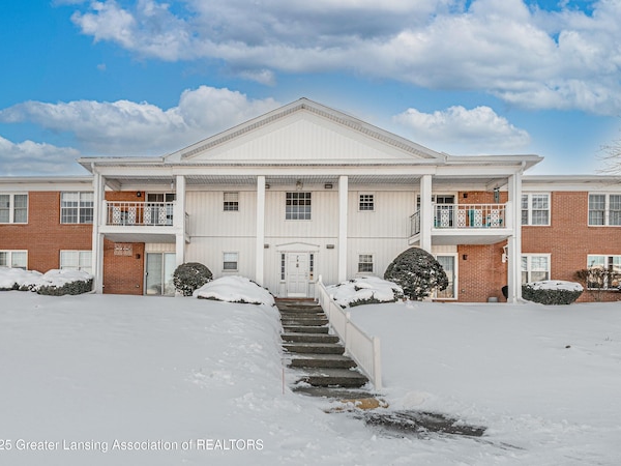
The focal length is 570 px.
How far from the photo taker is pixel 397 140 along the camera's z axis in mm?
22191

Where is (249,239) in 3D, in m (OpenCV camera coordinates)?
(-2.64, 0.29, 24.92)

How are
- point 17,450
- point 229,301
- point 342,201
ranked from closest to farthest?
point 17,450 → point 229,301 → point 342,201

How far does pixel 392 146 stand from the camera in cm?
2249

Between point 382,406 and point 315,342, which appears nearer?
point 382,406

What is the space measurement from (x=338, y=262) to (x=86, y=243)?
1184cm

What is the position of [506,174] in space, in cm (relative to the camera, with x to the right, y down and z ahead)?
(773, -230, 2247)

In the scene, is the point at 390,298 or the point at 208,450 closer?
the point at 208,450

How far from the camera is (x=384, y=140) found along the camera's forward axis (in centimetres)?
2241

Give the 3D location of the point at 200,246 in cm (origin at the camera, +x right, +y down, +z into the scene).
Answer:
(-480, 61, 2488)

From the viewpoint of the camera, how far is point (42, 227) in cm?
2612

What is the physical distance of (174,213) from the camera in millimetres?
22707

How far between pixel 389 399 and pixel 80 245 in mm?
20027

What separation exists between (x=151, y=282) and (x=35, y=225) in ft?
19.9

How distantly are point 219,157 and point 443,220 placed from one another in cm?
931

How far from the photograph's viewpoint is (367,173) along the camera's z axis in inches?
879

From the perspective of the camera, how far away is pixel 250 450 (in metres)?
6.57

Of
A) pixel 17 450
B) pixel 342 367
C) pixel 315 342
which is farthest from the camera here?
pixel 315 342

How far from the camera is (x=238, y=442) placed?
22.3 ft

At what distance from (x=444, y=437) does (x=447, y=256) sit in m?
18.0

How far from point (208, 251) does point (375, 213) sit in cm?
742

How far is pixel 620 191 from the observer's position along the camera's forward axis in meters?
25.3

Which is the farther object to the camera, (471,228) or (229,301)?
(471,228)
